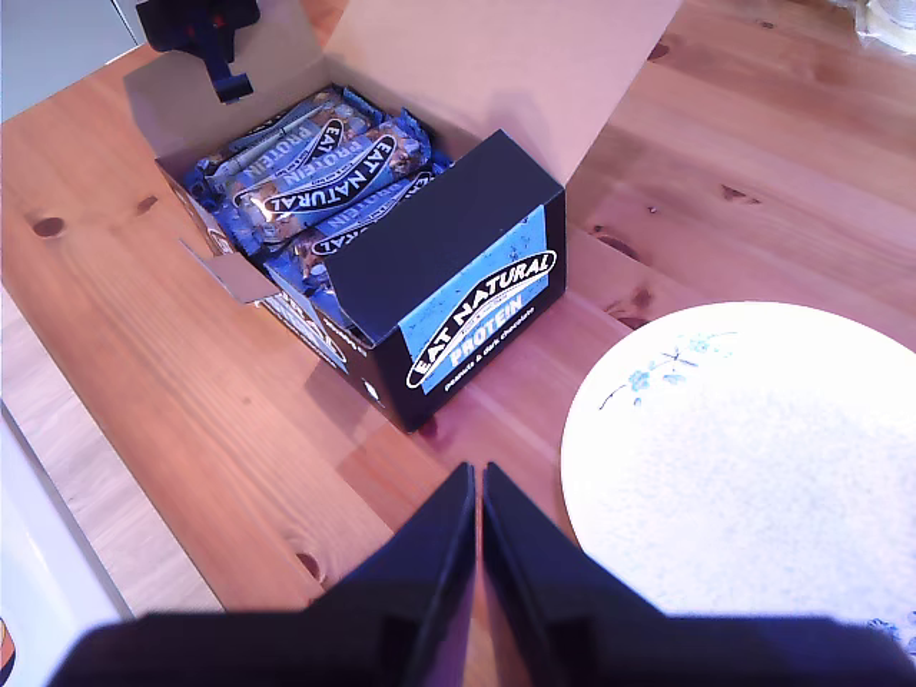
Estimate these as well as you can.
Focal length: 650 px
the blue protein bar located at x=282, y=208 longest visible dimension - 4.8 inches
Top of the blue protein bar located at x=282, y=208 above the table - 3.1 inches
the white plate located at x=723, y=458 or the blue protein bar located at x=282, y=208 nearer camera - the white plate
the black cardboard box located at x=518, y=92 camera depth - 14.8 inches
